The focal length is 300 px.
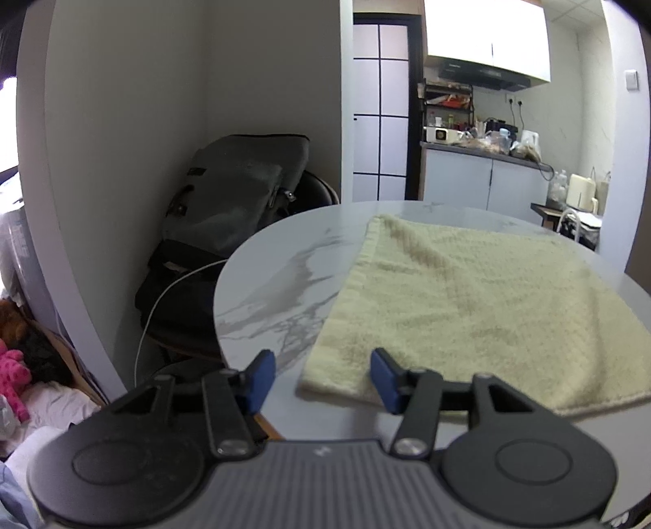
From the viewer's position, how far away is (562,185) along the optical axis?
1.68m

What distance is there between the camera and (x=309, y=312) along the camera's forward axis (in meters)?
0.22

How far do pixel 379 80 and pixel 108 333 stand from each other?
8.409 ft

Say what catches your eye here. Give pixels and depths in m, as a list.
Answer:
- pale yellow fluffy towel (459,309): 0.224 m
- round white marble worktop (280,285): 0.262 m

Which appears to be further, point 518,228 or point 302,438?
point 518,228

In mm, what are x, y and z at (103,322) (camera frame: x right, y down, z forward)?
(-555, 88, 612)

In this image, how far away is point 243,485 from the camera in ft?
0.15

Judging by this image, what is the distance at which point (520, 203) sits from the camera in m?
1.78

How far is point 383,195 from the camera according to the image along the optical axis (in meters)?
2.57

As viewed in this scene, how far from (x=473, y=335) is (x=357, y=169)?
2.57 m

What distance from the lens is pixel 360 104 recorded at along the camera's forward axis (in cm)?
221.0

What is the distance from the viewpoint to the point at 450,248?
330 mm

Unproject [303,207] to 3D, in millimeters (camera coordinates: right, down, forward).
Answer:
(-52, -218, 803)

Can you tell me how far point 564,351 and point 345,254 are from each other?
9.19 inches

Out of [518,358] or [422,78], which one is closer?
[518,358]

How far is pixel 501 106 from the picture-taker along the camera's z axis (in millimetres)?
1829

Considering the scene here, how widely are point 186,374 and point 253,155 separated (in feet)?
2.03
